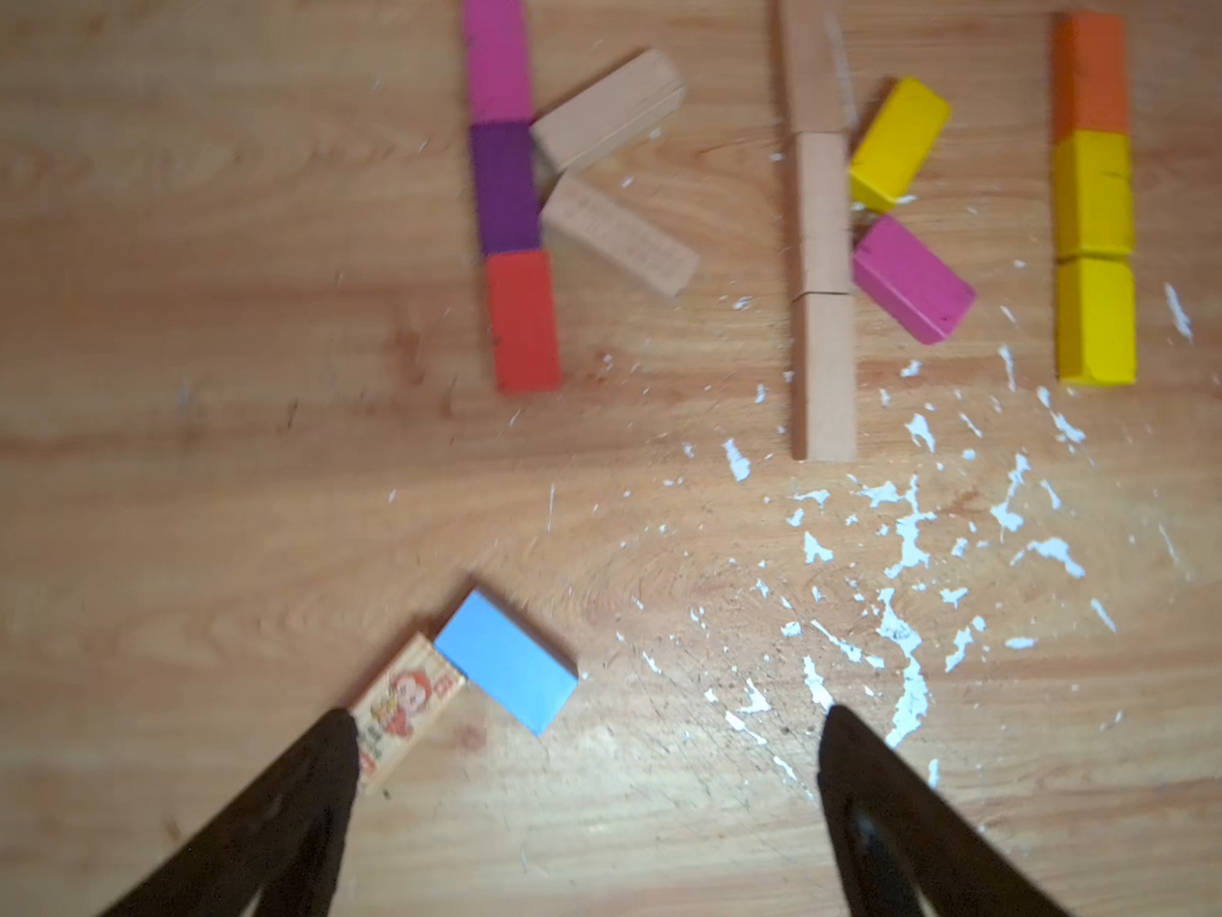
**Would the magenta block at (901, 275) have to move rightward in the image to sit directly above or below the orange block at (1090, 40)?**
yes

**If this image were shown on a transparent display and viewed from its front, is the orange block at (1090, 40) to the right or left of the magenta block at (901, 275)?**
right

